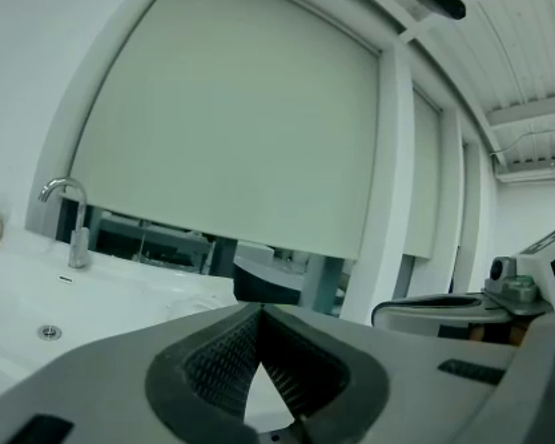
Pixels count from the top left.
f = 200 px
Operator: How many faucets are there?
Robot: Just one.
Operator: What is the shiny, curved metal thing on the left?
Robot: It is a chrome faucet with a curved spout.
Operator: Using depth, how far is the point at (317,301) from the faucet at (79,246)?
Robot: 146.1 centimetres
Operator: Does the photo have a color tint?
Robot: Yes, it has a slightly greenish, cool tint.
